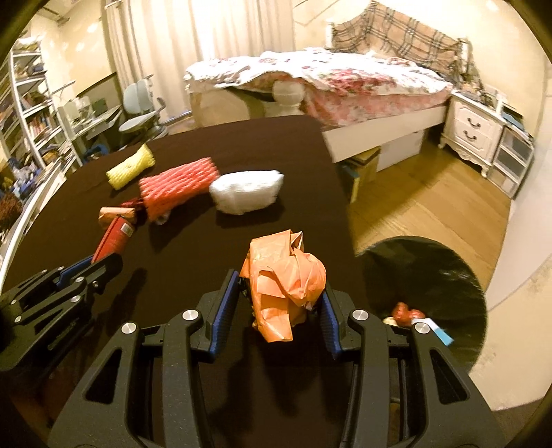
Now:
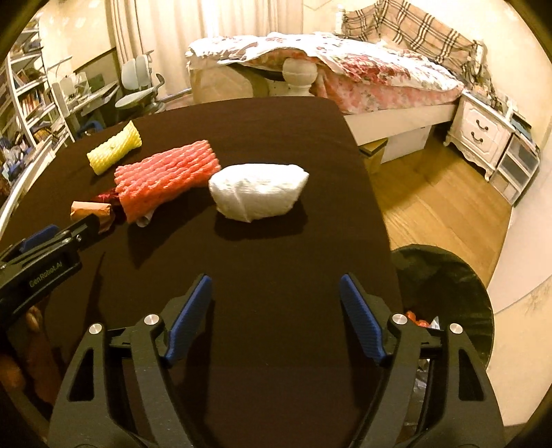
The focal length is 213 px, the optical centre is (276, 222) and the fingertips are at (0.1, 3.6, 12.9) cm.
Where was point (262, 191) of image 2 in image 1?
[247, 190]
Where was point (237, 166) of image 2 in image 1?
[231, 174]
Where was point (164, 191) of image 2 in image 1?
[178, 195]
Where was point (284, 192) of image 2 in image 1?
[264, 189]
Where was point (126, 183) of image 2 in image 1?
[149, 189]
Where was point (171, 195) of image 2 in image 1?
[182, 199]
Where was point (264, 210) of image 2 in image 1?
[251, 205]
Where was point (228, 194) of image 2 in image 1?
[224, 194]
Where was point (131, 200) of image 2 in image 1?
[154, 202]
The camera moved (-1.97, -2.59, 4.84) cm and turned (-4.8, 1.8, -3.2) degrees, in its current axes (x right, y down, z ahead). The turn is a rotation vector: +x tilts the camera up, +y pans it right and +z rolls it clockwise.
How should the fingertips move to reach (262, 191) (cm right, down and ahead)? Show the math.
Same point in image 1: (247, 190)
Lens distortion: small
Without the rotation = (247, 190) rotated by (4.8, -1.8, 3.2) degrees = (242, 169)
Parallax in y = 169 - 191 = -22 px
Pixels from centre = 169 - 222 = -53 px
Depth = (focal length × move down - pixels from centre × move ahead) / parallax = (213 × (-2.59) - (-53) × 4.84) / (-22) = (-551.67 - (-256.52)) / (-22) = -295.15 / (-22) = 13.4 cm
Right of the camera = (x - centre x) × depth / focal length = (262 - 276) × 13.4 / 213 = -0.9 cm
Down from the camera = (y - centre y) × depth / focal length = (191 - 222) × 13.4 / 213 = -2.0 cm
From the fingertips = (right, down, depth) - fingertips = (-0.9, -2.0, 13.4) - (0.1, 3.6, 12.9) = (-1.0, -5.6, 0.5) cm
Between the fingers? no
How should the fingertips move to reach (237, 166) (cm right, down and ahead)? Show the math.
Same point in image 1: (231, 174)
Lens distortion: too large to triangulate
Depth ≈ 14.0 cm
Right of the camera ≈ -2.7 cm
Down from the camera ≈ -3.8 cm
From the fingertips = (right, down, depth) - fingertips = (-2.7, -3.8, 14.0) - (0.1, 3.6, 12.9) = (-2.8, -7.4, 1.1) cm
Between the fingers? no
